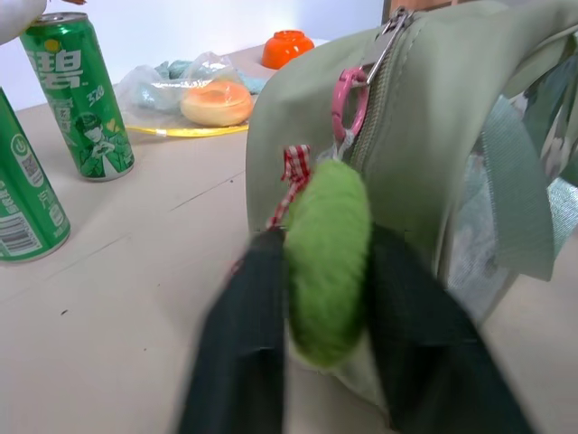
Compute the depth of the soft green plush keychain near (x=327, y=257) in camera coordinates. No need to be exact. around 7 centimeters
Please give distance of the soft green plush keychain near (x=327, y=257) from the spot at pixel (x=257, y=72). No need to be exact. around 63 centimeters
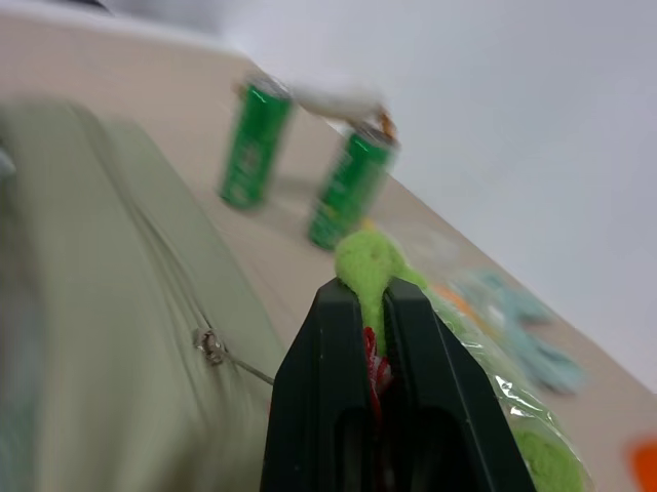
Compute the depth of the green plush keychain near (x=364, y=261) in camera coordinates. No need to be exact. around 9 centimeters
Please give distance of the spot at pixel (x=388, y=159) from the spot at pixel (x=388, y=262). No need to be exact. around 34 centimeters
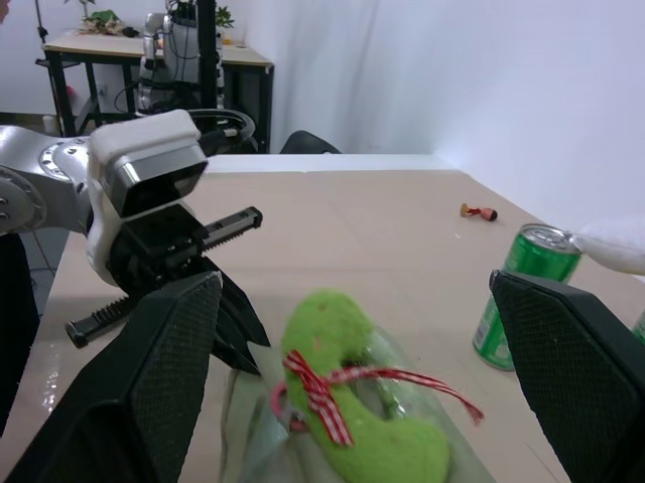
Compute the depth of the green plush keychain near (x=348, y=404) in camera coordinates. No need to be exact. around 16 centimeters
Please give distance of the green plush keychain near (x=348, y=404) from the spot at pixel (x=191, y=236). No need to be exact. around 12 centimeters
